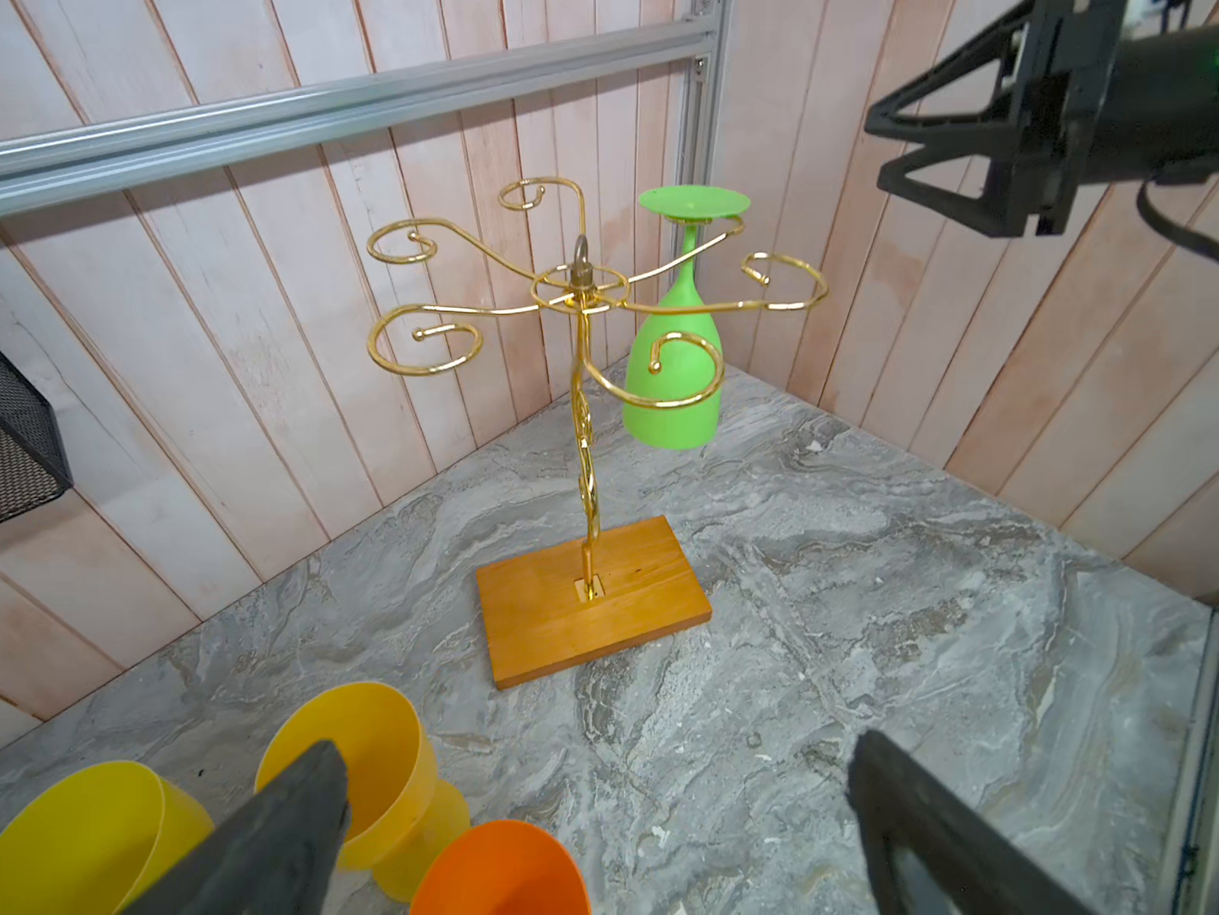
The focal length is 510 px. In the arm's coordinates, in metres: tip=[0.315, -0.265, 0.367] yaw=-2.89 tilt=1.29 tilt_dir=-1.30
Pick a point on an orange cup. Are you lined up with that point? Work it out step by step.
Orange cup: at (507, 871)
Spot straight below the gripper: below the picture
Offset right in the picture ≈ -0.060 m
Offset up in the picture ≈ 0.033 m
Picture right, in the arm's axes = (cos(yaw), sin(yaw)) = (cos(-2.89), sin(-2.89)) = (-0.969, -0.249)
Picture up, in the arm's axes = (-sin(yaw), cos(yaw)) = (0.249, -0.969)
Move = offset right × picture right + offset up × picture up = -0.060 × (-0.969, -0.249) + 0.033 × (0.249, -0.969) = (0.066, -0.017) m
Goal = tip + move = (0.315, -0.265) + (0.066, -0.017) = (0.381, -0.282) m
Length of the move = √(0.066² + (-0.017)²) = 0.068 m
Lined up (within 0.02 m)? 0.068 ≥ 0.02, so no
